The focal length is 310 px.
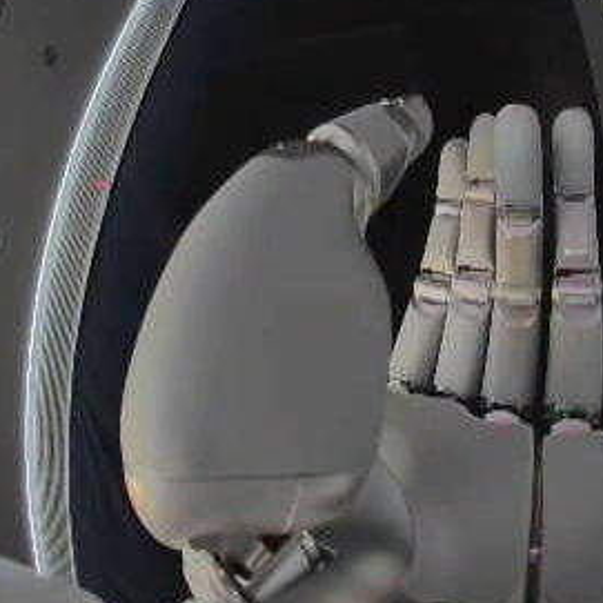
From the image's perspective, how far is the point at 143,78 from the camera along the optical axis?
1333 mm

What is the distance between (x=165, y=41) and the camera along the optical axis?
1.36m

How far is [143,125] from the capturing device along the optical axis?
4.401 feet

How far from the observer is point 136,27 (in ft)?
4.08

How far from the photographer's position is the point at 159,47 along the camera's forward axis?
1.34 m

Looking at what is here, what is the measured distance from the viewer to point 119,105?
129.4 centimetres

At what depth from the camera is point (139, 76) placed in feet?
4.32
